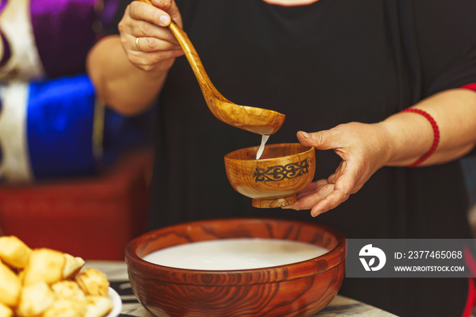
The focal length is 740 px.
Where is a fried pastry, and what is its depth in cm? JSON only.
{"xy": [43, 267], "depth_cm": 83.4}
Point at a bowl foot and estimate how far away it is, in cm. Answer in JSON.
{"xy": [273, 202], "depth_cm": 99.6}
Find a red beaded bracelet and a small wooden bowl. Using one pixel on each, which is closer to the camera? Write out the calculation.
Red beaded bracelet: at (434, 134), depth ≈ 113.8 cm
Small wooden bowl: at (271, 173), depth ≈ 95.0 cm
Comparison: 95.0 < 113.8
Closer: small wooden bowl
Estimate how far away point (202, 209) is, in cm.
131.6
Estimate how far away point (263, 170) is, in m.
0.95
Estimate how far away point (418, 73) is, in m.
1.20
